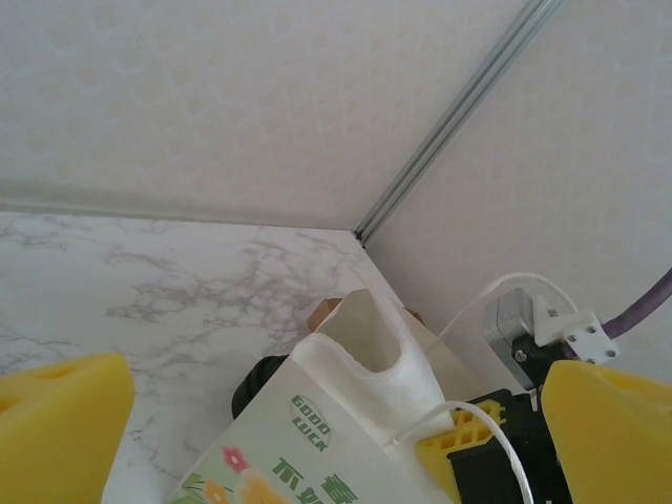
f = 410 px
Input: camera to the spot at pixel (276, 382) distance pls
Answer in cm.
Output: 24.1 centimetres.
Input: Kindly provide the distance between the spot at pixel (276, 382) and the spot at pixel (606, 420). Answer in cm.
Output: 19.2 centimetres.
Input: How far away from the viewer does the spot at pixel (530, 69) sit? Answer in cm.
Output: 74.5 centimetres.
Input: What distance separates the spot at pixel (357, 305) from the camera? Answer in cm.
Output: 29.0 centimetres.
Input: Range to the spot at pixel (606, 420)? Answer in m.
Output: 0.074 metres.
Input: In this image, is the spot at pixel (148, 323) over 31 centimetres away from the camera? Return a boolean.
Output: True
